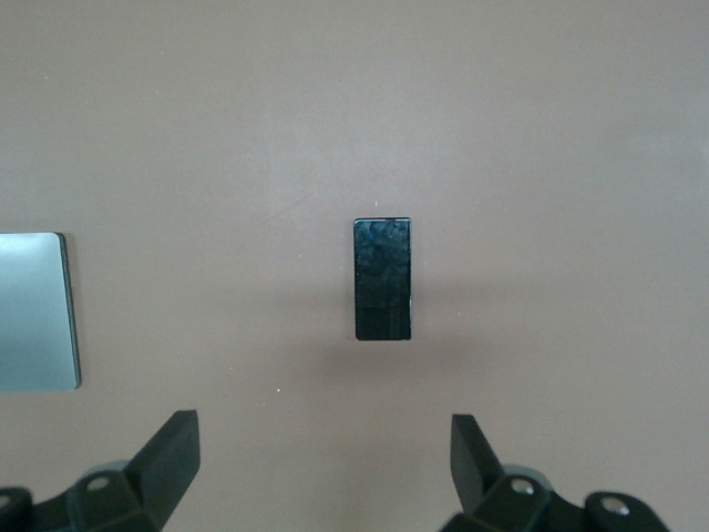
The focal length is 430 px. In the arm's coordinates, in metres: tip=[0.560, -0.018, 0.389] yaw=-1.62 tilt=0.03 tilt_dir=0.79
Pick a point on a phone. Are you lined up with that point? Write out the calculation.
Phone: at (382, 238)
Spot straight below the gripper: (353, 286)
Gap right in the picture ≈ 0.037 m
Gap up in the picture ≈ 0.060 m
Picture right, in the arm's axes = (cos(yaw), sin(yaw)) = (cos(-1.62), sin(-1.62)) = (-0.049, -0.999)
Picture up, in the arm's axes = (-sin(yaw), cos(yaw)) = (0.999, -0.049)
Move = gap right × picture right + gap up × picture up = 0.037 × (-0.049, -0.999) + 0.060 × (0.999, -0.049) = (0.058, -0.040) m
Target = tip + move = (0.560, -0.018) + (0.058, -0.040) = (0.618, -0.058) m
Distance to move = √(0.058² + (-0.040)²) = 0.070 m
Lined up (within 0.02 m)? 0.070 ≥ 0.02, so no
